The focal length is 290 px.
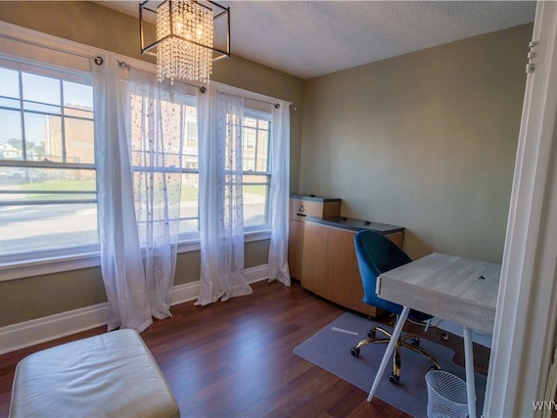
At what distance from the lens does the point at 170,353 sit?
7.06ft

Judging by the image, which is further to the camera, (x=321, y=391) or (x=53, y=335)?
(x=53, y=335)

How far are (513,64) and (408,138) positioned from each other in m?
0.94

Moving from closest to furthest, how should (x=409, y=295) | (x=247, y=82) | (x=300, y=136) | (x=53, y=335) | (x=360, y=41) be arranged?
(x=409, y=295) → (x=53, y=335) → (x=360, y=41) → (x=247, y=82) → (x=300, y=136)

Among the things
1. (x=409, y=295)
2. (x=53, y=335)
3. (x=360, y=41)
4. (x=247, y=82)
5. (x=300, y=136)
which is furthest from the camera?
(x=300, y=136)

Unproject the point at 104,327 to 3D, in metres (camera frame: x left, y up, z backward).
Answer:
(1.45, -0.99, -2.45)

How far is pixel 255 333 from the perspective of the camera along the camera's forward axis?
2.47 m

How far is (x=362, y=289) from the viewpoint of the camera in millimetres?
2814

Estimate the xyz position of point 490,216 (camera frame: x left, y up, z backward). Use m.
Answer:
(-1.79, -0.07, -2.49)

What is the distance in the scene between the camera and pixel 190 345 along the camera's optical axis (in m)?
2.27

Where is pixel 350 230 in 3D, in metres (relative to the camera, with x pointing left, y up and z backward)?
(-0.71, -0.21, -2.88)

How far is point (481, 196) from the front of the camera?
2.53 metres

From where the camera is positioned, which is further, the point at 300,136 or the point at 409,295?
the point at 300,136

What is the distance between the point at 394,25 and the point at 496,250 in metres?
2.03

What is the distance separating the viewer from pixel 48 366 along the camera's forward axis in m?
1.29

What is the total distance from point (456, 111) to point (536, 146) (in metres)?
2.09

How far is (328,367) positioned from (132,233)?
185 cm

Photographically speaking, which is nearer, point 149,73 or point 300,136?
point 149,73

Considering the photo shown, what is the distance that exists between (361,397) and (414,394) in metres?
0.35

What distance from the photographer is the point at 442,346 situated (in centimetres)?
241

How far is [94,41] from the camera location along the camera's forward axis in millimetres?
2251

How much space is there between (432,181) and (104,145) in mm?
2888

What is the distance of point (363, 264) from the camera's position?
6.89 feet
